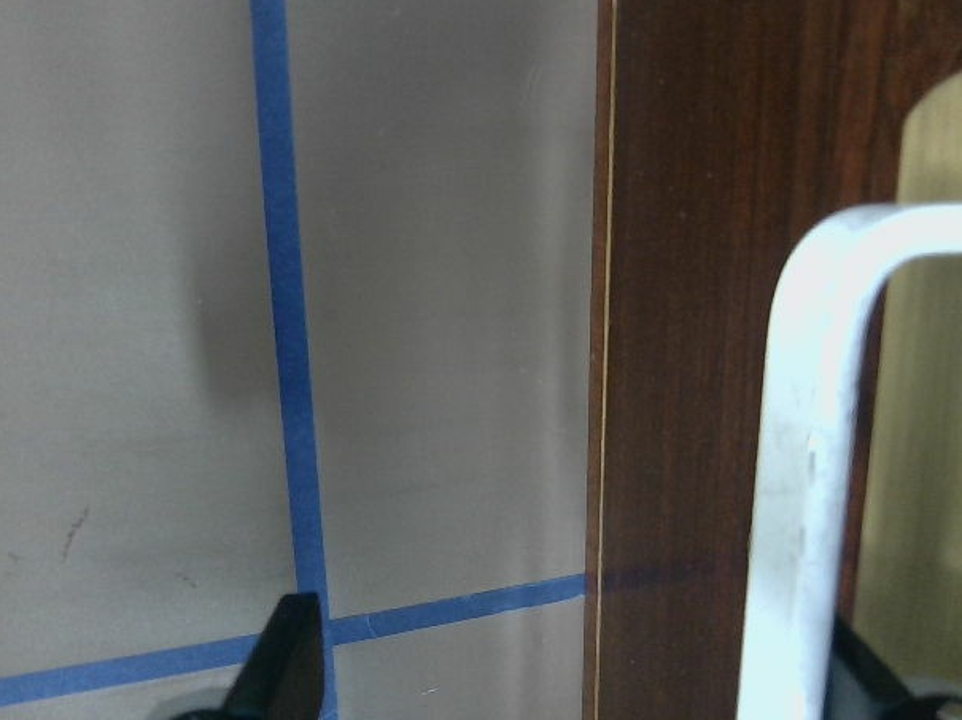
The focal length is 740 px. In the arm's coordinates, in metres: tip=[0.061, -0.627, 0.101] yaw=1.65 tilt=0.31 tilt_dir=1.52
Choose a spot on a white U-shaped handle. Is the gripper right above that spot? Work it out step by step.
White U-shaped handle: at (803, 434)
Where the gripper would land: (428, 463)
Offset right in the picture: about 0.031 m
Offset up in the picture: about 0.046 m
Picture right, in the arm's axes = (cos(yaw), sin(yaw)) = (cos(1.65), sin(1.65)) = (-0.079, 0.997)
Picture up, in the arm's axes = (-sin(yaw), cos(yaw)) = (-0.997, -0.079)
Move = offset right * picture right + offset up * picture up = 0.031 * (-0.079, 0.997) + 0.046 * (-0.997, -0.079) = (-0.048, 0.027) m
Goal = tip + move = (0.061, -0.627) + (-0.048, 0.027) = (0.013, -0.600) m
Length of the move = sqrt((-0.048)^2 + 0.027^2) = 0.055 m
Lined up (within 0.02 m)? 0.055 >= 0.02, so no
